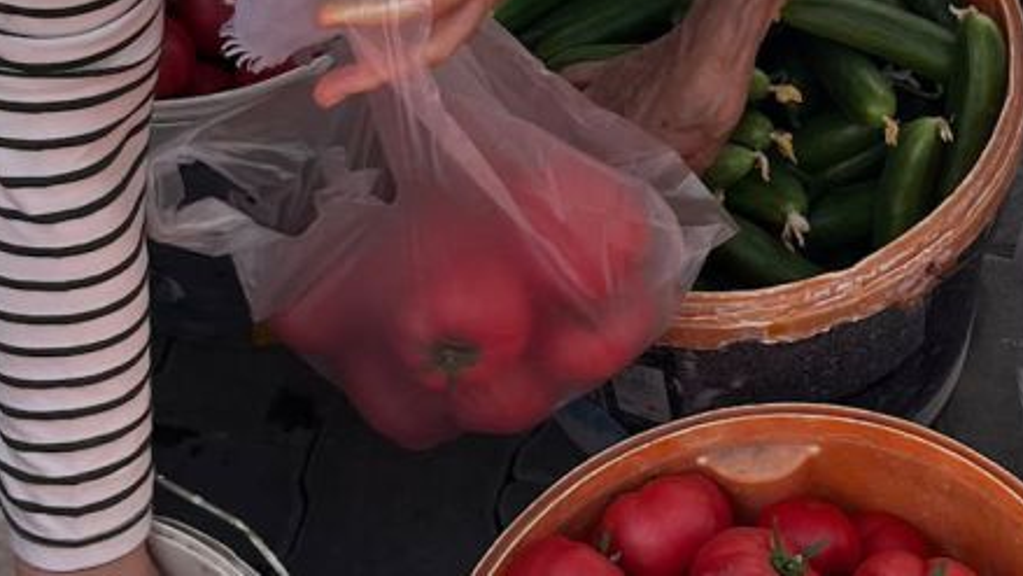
Question: Determine whether the large orange bucket at (891, 281) is located at a distance greater than 4 m from the camera. Format: JSON
Answer: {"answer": false}

Question: Checking: how far is the clear plastic bag at (450, 236) from the green cucumber at (972, 96) in m? Format: JSON
Answer: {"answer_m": 0.33}

Question: Give me the range from the camera to the clear plastic bag at (450, 236). Measure in m. Format: JSON
Answer: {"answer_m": 1.56}

